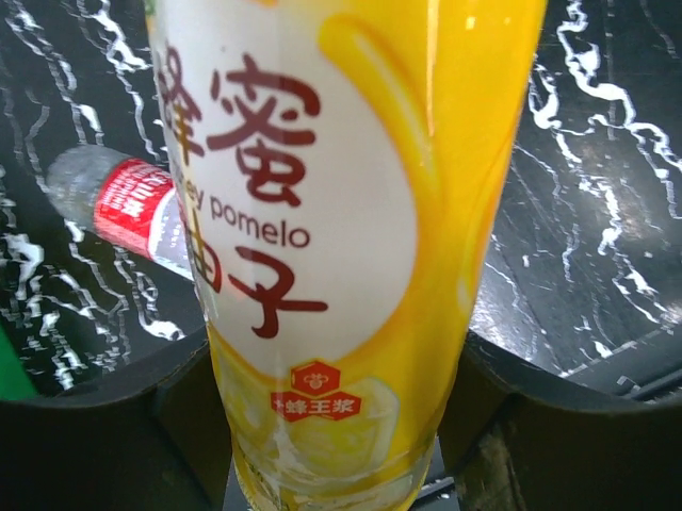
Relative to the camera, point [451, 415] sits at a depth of 10.5 centimetres.
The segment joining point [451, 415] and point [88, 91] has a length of 38.7 centimetres.
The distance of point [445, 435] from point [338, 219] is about 7.6 centimetres.
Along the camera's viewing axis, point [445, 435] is 10.9 centimetres out.
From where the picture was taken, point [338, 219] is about 6.2 centimetres away.
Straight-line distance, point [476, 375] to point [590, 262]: 26.9 centimetres.
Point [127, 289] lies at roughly 34.6 centimetres from the camera.
